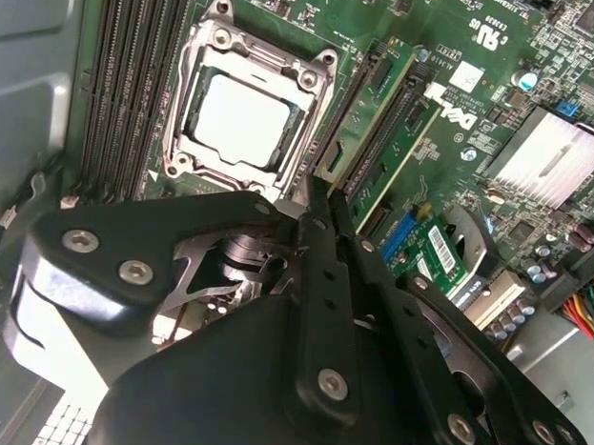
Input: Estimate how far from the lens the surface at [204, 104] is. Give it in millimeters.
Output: Roughly 196 mm.
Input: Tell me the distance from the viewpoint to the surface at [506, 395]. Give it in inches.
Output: Close to 3.5 in.
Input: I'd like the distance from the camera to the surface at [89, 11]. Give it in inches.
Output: Its depth is about 7.1 in.
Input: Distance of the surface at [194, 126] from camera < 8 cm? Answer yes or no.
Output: no
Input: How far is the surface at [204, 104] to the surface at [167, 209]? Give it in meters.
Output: Approximately 0.117 m.
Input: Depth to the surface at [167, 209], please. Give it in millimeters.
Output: 95 mm or so.
